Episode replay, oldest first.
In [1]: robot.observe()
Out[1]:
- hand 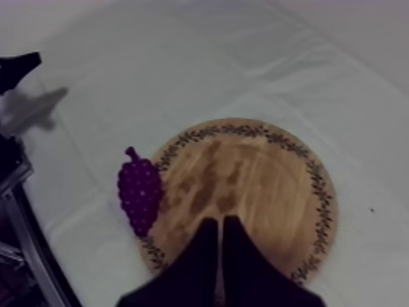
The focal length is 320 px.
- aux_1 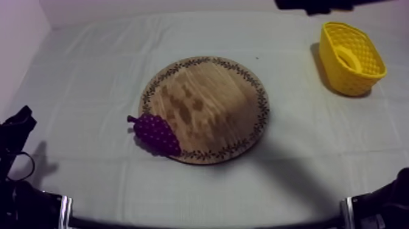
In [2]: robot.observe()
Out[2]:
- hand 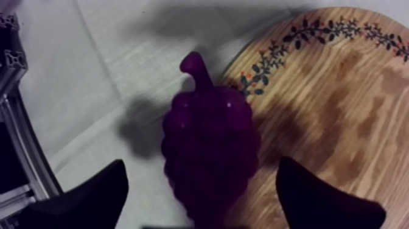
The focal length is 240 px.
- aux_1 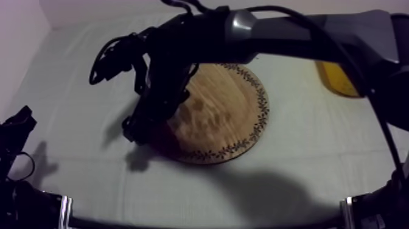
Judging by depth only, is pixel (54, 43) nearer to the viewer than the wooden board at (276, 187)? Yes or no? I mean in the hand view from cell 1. no
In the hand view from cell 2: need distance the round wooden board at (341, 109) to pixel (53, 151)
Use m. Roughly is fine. about 0.29 m
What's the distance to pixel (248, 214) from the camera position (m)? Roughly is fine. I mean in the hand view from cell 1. about 0.46 m
